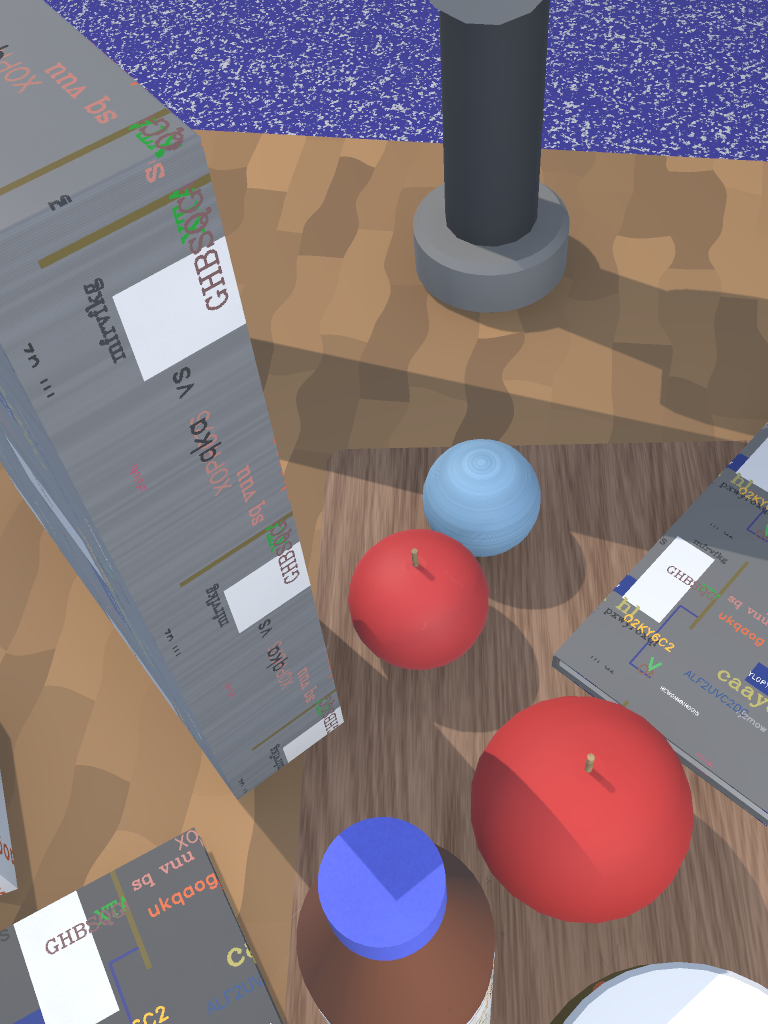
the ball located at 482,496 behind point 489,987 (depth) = 155 mm
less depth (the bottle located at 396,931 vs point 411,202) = the bottle located at 396,931
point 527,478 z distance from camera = 466 mm
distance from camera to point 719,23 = 1816 mm
